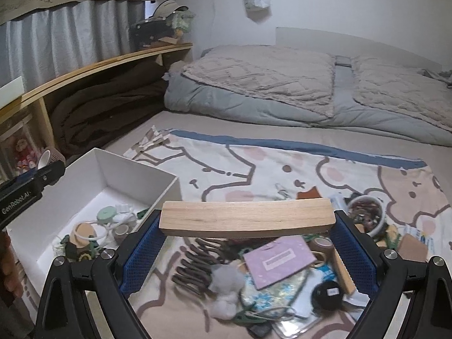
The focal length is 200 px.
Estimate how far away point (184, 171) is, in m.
0.511
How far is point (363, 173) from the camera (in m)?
0.468
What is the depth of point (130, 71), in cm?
71.1
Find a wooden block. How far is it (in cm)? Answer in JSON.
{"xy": [228, 220], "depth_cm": 10.0}
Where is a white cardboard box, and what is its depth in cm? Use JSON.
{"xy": [101, 179], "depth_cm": 40.3}
